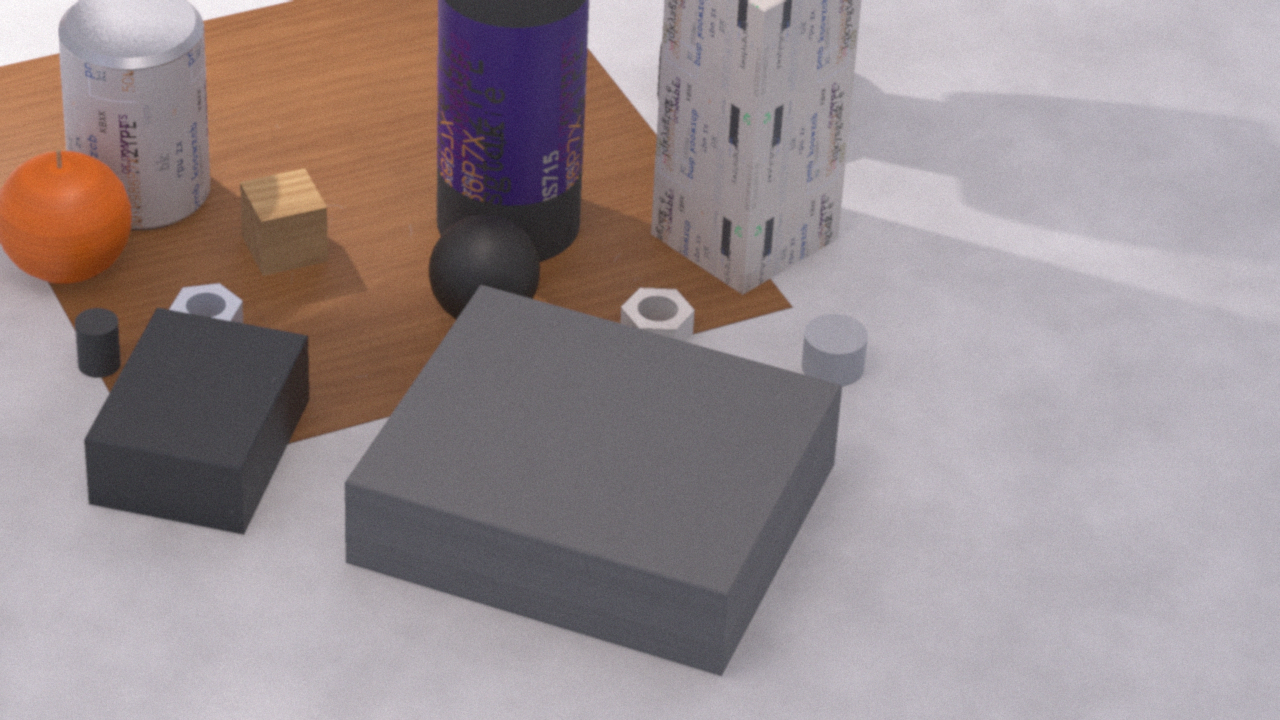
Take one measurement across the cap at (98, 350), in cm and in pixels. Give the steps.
True span: about 3.4 cm
Edge pixels: (95, 308), (100, 377)
Span in pixels = sqrt((100 - 95)^2 + (377 - 308)^2) = 69 px
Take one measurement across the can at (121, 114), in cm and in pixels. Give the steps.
True span: about 7.3 cm
Edge pixels: (64, 117), (207, 111)
Span in pixels = sqrt((207 - 64)^2 + (117 - 111)^2) = 143 px
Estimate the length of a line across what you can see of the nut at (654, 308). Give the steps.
True span: about 3.6 cm
Edge pixels: (627, 301), (693, 319)
Span in pixels = sqrt((693 - 627)^2 + (319 - 301)^2) = 68 px
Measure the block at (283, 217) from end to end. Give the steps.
True span: about 4.9 cm
Edge pixels: (274, 175), (294, 268)
Span in pixels = sqrt((294 - 274)^2 + (268 - 175)^2) = 95 px
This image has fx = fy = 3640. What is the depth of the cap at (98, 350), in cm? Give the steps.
Depth = focal length * true span / span in pixels = 3640 * 3.4 / 69 = 179.4 cm
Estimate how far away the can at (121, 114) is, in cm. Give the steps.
Depth = focal length * true span / span in pixels = 3640 * 7.3 / 143 = 185.8 cm
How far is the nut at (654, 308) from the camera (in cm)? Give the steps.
Depth = focal length * true span / span in pixels = 3640 * 3.6 / 68 = 192.7 cm
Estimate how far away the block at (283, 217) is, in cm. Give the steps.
Depth = focal length * true span / span in pixels = 3640 * 4.9 / 95 = 187.7 cm
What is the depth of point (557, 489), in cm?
168.4
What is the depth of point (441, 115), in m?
1.86
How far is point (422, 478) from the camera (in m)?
1.69
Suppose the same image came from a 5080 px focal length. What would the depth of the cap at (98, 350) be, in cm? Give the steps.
Depth = focal length * true span / span in pixels = 5080 * 3.4 / 69 = 250.3 cm
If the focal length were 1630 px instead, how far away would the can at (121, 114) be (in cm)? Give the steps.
Depth = focal length * true span / span in pixels = 1630 * 7.3 / 143 = 83.2 cm
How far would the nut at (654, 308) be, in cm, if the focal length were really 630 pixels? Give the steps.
Depth = focal length * true span / span in pixels = 630 * 3.6 / 68 = 33.4 cm
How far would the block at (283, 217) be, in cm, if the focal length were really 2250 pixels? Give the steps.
Depth = focal length * true span / span in pixels = 2250 * 4.9 / 95 = 116.1 cm
